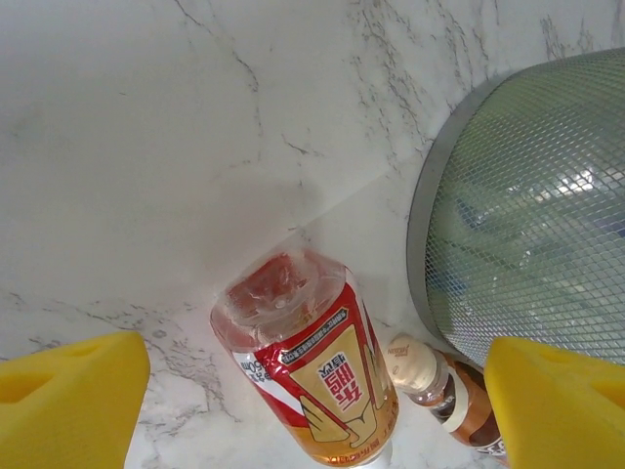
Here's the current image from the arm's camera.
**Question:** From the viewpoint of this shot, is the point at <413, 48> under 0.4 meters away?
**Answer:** Yes.

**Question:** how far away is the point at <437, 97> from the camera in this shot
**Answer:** 0.228 meters.

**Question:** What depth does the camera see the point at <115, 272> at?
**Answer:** 0.154 meters.

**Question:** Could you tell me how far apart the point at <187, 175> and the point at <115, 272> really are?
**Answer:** 0.049 meters.

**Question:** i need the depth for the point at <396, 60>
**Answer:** 0.206 meters.

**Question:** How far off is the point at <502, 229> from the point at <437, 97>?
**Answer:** 0.092 meters.

